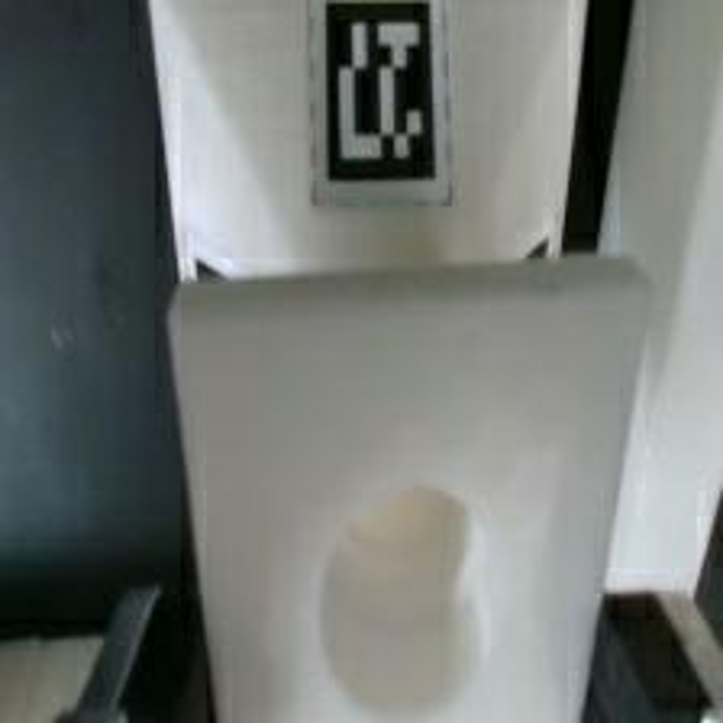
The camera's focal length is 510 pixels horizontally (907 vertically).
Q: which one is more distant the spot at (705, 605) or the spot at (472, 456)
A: spot at (705, 605)
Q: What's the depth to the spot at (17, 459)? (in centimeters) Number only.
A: 13.2
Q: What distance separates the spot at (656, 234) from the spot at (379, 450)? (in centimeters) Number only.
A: 7.3
